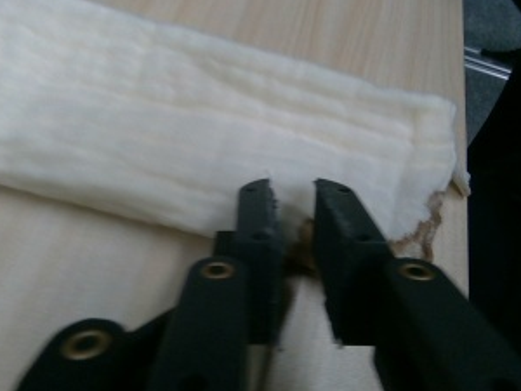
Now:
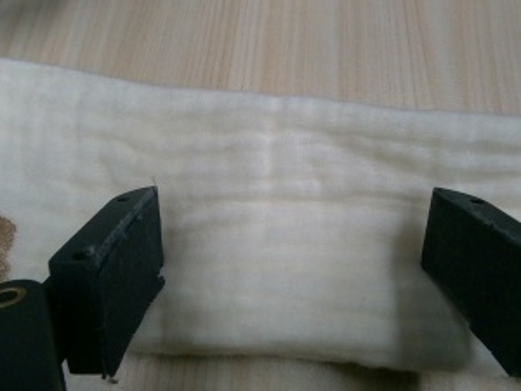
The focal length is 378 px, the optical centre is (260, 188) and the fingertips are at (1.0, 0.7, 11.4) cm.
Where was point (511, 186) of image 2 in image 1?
[326, 123]
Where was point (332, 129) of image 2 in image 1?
[190, 51]
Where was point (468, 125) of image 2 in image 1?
[296, 67]
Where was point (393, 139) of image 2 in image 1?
[236, 66]
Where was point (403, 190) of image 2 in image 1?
[241, 108]
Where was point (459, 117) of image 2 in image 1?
[291, 59]
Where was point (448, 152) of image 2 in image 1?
[278, 83]
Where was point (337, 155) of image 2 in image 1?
[192, 72]
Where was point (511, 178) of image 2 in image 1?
[326, 116]
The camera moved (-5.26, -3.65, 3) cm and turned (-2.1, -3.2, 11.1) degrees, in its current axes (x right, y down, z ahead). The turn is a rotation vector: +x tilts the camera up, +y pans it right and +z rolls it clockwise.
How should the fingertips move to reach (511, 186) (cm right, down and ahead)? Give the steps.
In image 1: (326, 123)
Lens distortion: small
Corrected for the turn = (326, 123) rotated by (2.1, 3.2, -11.1) degrees = (333, 94)
Disparity in x = 333 - 511 = -178 px
Pixels from centre = 333 - 260 = 73 px
Depth = (focal length * move right - pixels from centre * move ahead) / disparity = (378 * (-5.26) - 73 * 3) / (-178) = (-1988.28 - 219) / (-178) = -2207.28 / (-178) = 12.4 cm
Right of the camera = (x - centre x) * depth / focal length = (511 - 260) * 12.4 / 378 = 8.2 cm
Down from the camera = (y - centre y) * depth / focal length = (186 - 188) * 12.4 / 378 = -0.1 cm
From the fingertips = (right, down, depth) - fingertips = (8.2, -0.1, 12.4) - (1.0, 0.7, 11.4) = (7.2, -0.8, 1.0) cm
Would closing now pinch that exact spot? no
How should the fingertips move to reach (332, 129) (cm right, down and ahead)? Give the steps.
In image 1: (190, 51)
Lens distortion: small
Corrected for the turn = (190, 51) rotated by (2.1, 3.2, -11.1) degrees = (184, 51)
Disparity in x = 184 - 332 = -148 px
Pixels from centre = 184 - 260 = -76 px
Depth = (focal length * move right - pixels from centre * move ahead) / disparity = (378 * (-5.26) - (-76) * 3) / (-148) = (-1988.28 - (-228)) / (-148) = -1760.28 / (-148) = 11.9 cm
Right of the camera = (x - centre x) * depth / focal length = (332 - 260) * 11.9 / 378 = 2.3 cm
Down from the camera = (y - centre y) * depth / focal length = (129 - 188) * 11.9 / 378 = -1.9 cm
From the fingertips = (right, down, depth) - fingertips = (2.3, -1.9, 11.9) - (1.0, 0.7, 11.4) = (1.3, -2.6, 0.5) cm
Would closing now pinch that exact spot? no
